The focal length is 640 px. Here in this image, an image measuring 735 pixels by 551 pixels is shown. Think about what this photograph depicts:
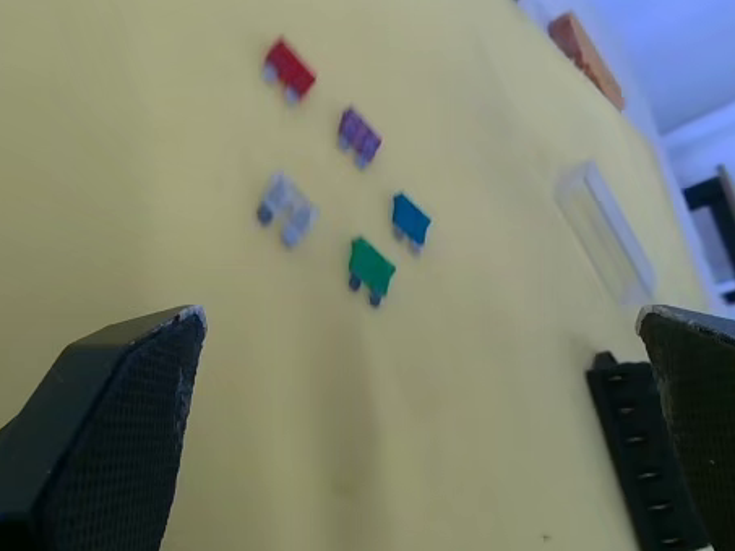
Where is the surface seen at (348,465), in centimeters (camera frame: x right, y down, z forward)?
(-0.5, 5.2, 17.2)

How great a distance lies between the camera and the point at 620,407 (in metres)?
0.301

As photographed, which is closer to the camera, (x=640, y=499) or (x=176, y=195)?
(x=176, y=195)

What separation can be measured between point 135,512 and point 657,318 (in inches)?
3.00

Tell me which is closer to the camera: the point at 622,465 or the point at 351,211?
the point at 351,211

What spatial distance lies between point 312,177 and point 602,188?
26.8 centimetres

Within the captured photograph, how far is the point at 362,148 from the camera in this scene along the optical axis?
0.245m

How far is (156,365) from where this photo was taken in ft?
0.262

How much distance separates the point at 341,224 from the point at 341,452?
0.262 feet

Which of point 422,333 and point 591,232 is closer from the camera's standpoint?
point 422,333

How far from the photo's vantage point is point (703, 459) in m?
0.083

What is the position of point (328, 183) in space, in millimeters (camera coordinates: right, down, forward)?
(-14, -32, 222)

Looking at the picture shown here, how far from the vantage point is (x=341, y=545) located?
0.520ft

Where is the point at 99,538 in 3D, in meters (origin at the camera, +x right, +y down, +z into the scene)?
(-0.028, 0.027, 0.065)

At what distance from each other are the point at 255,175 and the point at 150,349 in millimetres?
124

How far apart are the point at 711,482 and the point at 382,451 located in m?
0.114

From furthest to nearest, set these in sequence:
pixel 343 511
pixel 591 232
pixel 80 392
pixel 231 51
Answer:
1. pixel 591 232
2. pixel 231 51
3. pixel 343 511
4. pixel 80 392

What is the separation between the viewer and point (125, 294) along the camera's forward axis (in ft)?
0.471

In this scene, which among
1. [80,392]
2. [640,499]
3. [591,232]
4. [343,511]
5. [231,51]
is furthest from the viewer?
[591,232]

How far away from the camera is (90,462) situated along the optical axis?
0.204 ft

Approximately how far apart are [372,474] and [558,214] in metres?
0.265

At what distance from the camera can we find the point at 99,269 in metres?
0.142

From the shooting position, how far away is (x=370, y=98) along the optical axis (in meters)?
0.268
